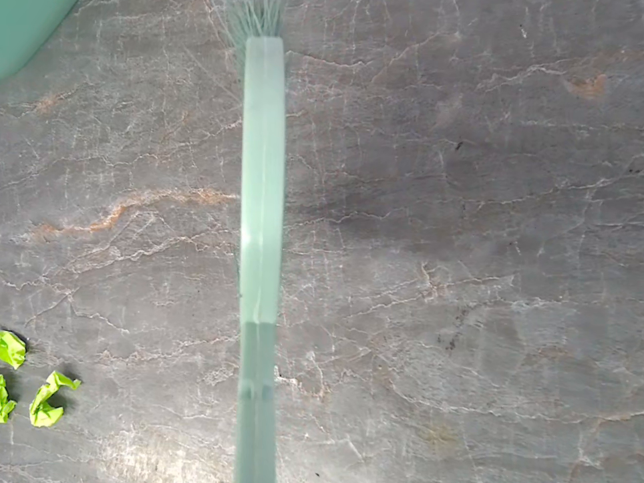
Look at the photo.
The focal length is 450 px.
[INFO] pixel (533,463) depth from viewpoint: 26.7 cm
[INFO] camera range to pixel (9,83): 34.9 cm
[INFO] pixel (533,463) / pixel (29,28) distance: 44.2 cm
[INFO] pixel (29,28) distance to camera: 32.5 cm
